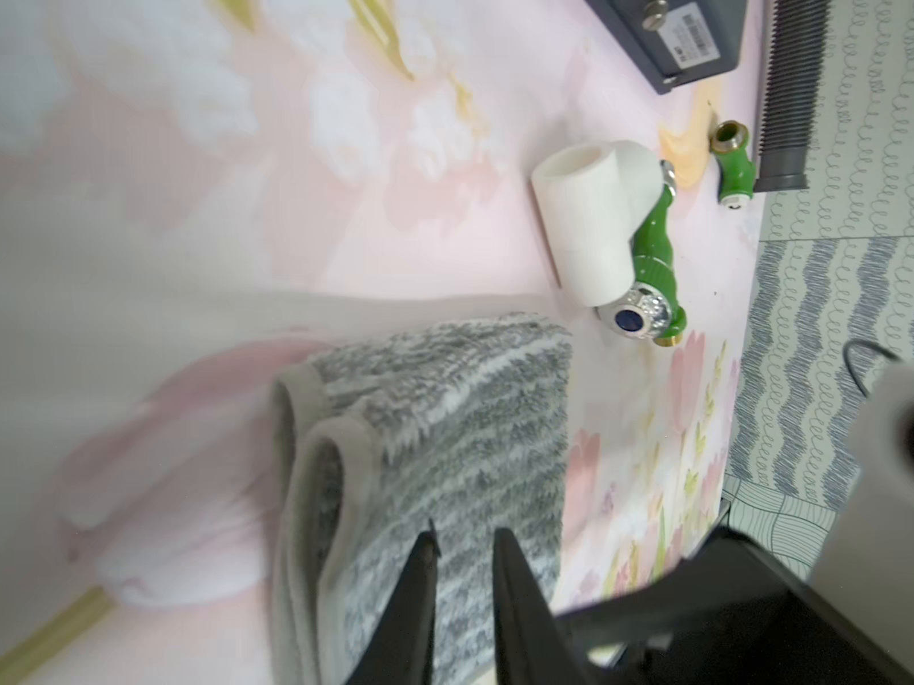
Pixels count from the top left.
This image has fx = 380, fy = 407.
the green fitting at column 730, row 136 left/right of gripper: right
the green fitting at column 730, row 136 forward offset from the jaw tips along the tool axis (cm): 30.5
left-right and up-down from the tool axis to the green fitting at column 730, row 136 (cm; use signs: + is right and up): [22.8, 8.1]
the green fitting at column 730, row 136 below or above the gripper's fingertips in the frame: above
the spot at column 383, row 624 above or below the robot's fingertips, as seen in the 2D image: below
